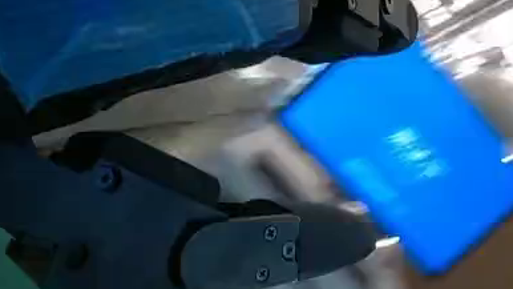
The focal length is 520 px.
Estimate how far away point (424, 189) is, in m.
1.21
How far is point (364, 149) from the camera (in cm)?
119.3
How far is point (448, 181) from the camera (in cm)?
121.0
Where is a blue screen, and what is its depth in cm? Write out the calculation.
Pixel: (407, 173)
Endpoints: (358, 199), (465, 96)
Apparent size = sqrt((465 - 358)**2 + (199 - 96)**2) = 149 px
Real size ~ 34.7 cm
Depth = focal length * real size / apparent size = 520 * 34.7 / 149 = 121.1 cm
